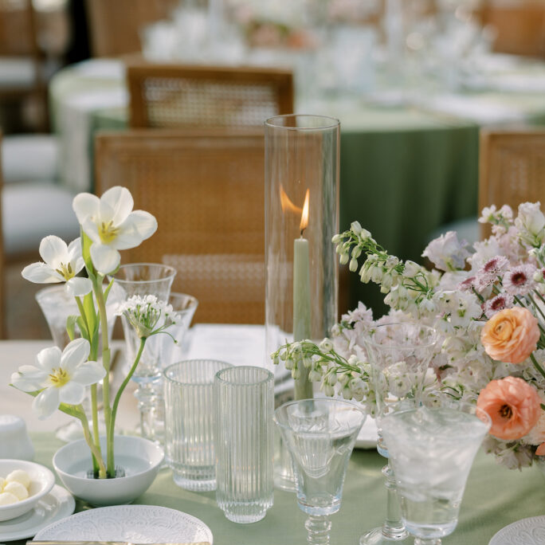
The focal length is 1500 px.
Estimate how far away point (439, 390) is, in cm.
147.8
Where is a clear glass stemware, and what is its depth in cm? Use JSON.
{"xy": [394, 394], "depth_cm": 140.8}
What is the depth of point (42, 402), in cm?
138.4
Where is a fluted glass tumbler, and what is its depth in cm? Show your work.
Position in the image: (245, 442)
Endpoints: (245, 366), (245, 522)
Span in the image = 522 - 366 = 156 px
Actual span ≈ 15.5 cm
Distance = focal length * actual span / span in the image = 1500 * 15.5 / 156 = 149.0 cm
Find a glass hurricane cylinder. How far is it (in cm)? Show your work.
Position in the image: (300, 245)
Endpoints: (291, 489), (304, 117)
Span in the image = sqrt((304 - 291)^2 + (489 - 117)^2) = 372 px
Actual span ≈ 39.7 cm
Distance = focal length * actual span / span in the image = 1500 * 39.7 / 372 = 160.1 cm
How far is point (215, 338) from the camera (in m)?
1.933
